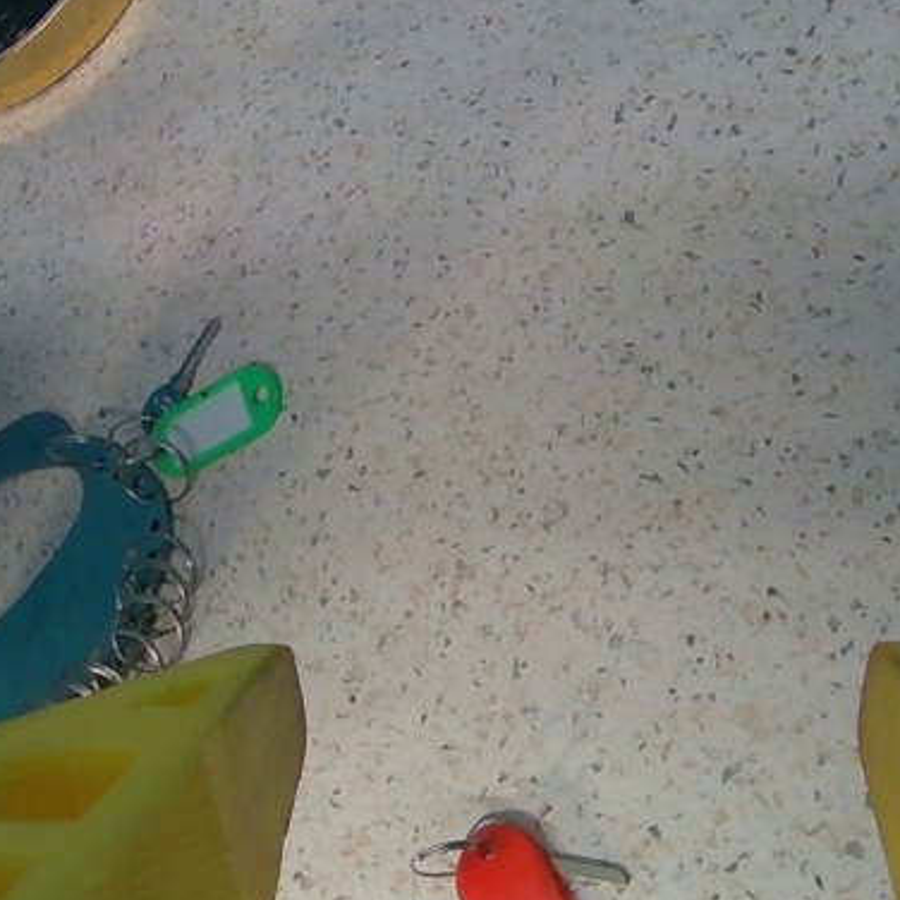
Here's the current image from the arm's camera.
(1) If the green-tagged key at 223,412 got shoved toward the red-tagged key at 511,867, would it move to the right from the camera's view?
[a] no [b] yes
Solution: [b]
(2) Of two statements, 'the green-tagged key at 223,412 is left of the centre' and 'the green-tagged key at 223,412 is right of the centre', which is false, the second or the first?
[a] the second [b] the first
Solution: [a]
(3) If a gradient fades the image to black at its bottom edge, which of the red-tagged key at 511,867 or the green-tagged key at 223,412 would be dimmed more?
[a] the green-tagged key [b] the red-tagged key
Solution: [b]
